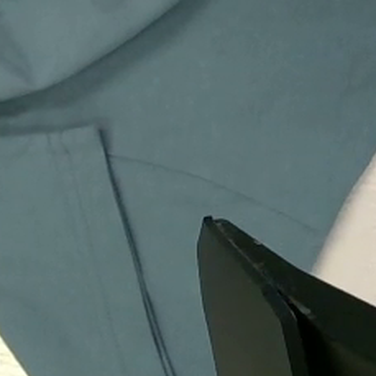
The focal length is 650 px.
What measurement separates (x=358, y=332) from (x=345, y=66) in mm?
222

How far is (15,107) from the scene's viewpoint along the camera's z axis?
298mm

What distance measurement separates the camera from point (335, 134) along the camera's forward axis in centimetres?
29.2

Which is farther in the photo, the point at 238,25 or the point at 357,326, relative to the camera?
the point at 238,25

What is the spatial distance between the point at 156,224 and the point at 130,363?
2.60 inches

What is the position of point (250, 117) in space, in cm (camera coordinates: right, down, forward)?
(2.7, -3.2, 29.4)

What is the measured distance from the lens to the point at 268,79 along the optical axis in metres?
0.292

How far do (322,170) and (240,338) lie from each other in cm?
18.9

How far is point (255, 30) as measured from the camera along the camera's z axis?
0.951 feet

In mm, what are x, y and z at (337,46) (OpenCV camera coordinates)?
(63, -61, 289)

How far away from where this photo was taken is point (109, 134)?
0.298 meters

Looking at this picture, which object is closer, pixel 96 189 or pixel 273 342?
pixel 273 342

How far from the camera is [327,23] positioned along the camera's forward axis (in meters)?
0.288

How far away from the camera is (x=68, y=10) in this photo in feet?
0.954

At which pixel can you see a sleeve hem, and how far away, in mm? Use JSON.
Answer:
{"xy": [97, 245], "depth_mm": 302}

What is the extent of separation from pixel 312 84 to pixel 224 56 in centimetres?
4.0

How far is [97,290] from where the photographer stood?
11.98 inches
